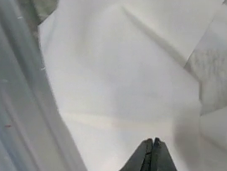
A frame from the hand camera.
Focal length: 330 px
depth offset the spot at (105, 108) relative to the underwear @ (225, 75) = 3.4 centimetres
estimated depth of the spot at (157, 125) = 16.9 centimetres
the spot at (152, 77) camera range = 16.5 centimetres
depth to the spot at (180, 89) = 16.0 centimetres
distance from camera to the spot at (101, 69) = 17.6 centimetres
